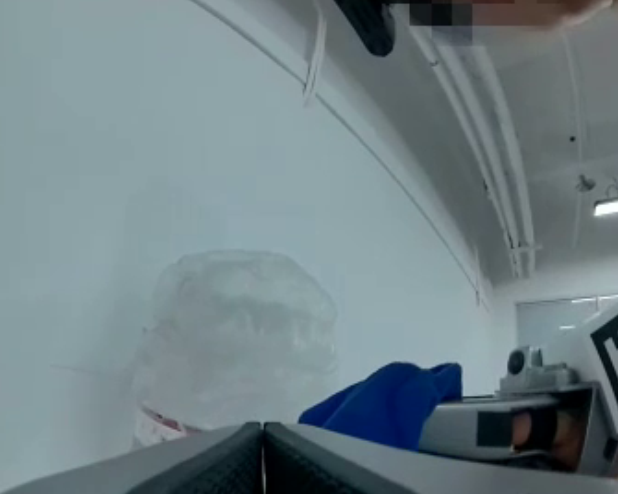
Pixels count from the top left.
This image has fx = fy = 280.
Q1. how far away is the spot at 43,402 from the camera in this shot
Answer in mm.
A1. Depth: 233 mm.

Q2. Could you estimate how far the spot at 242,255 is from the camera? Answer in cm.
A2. Roughly 29.9 cm.

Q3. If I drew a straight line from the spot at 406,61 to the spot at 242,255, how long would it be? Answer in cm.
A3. Estimated: 200.3 cm.

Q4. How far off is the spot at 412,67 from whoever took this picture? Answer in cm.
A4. Looks like 171.8 cm.

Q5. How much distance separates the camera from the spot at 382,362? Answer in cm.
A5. That's 91.8 cm.

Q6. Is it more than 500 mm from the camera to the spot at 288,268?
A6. Nope

